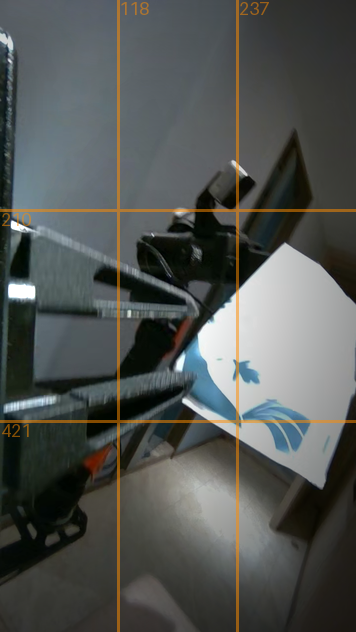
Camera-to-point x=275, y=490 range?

Roughly 241 cm.

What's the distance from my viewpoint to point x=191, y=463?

Roughly 219 cm.

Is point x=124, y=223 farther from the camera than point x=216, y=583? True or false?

False.

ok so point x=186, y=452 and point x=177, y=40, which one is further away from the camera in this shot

Point x=186, y=452.

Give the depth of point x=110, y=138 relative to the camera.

Roughly 86 cm.

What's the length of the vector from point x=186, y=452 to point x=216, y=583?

Roughly 91 cm.

